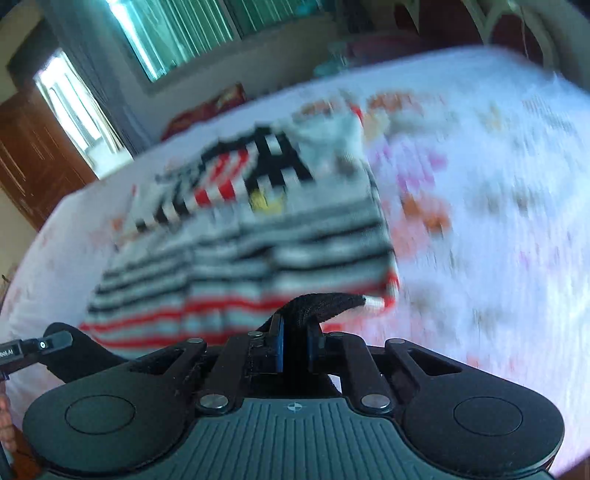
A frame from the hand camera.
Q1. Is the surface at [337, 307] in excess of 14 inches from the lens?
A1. no

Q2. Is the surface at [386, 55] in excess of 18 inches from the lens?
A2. yes

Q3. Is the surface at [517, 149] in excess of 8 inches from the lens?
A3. yes

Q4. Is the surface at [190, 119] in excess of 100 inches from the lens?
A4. no

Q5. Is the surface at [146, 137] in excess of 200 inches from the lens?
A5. no

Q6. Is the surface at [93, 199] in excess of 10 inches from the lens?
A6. yes

